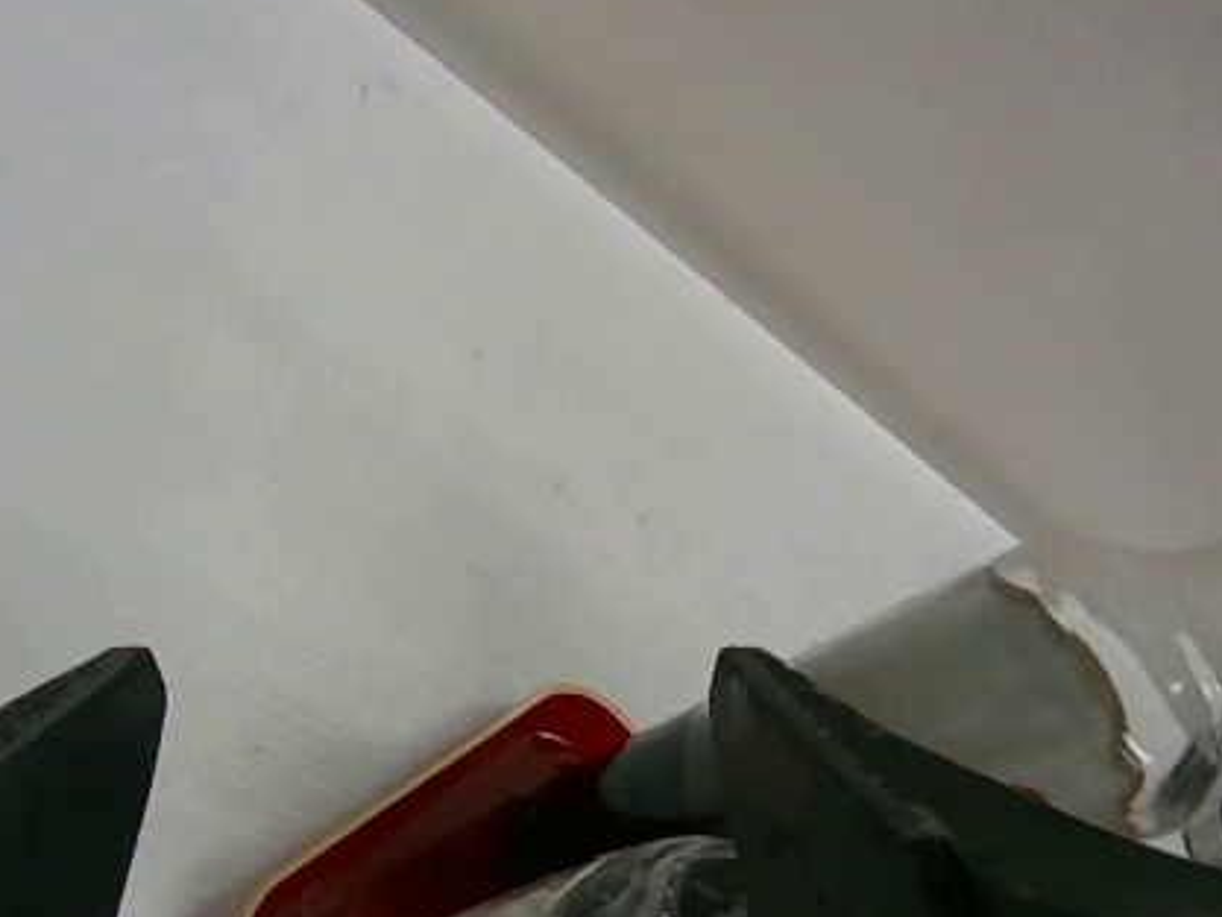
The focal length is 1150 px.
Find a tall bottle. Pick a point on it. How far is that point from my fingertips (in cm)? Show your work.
Where the fingertips would meet: at (431, 674), depth ≈ 14.9 cm
Tall bottle: at (1097, 675), depth ≈ 22.3 cm
Ahead = object depth − fingertip depth = 22.3 − 14.9 = 7.4 cm
Right of the fingertips ≈ 12.9 cm
Down from the fingertips ≈ 0.9 cm
Distance = √(ahead² + right² + down²) = √(7.4² + 12.9² + 0.9²) = 14.9 cm
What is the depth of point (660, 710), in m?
0.415
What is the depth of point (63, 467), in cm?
30.8
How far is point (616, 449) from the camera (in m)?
0.480
